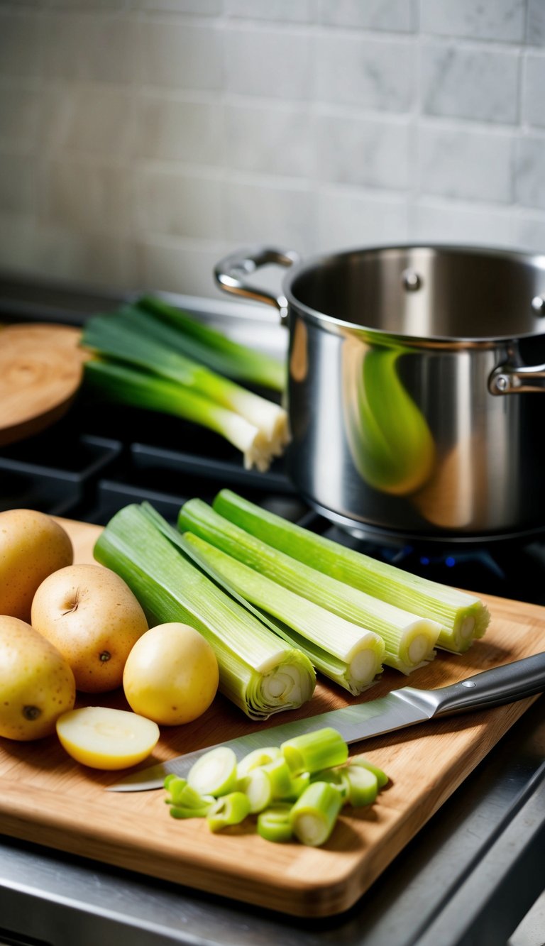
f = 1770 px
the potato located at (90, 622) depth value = 109 centimetres
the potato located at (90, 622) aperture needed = 6 centimetres
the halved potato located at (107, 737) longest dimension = 6 centimetres
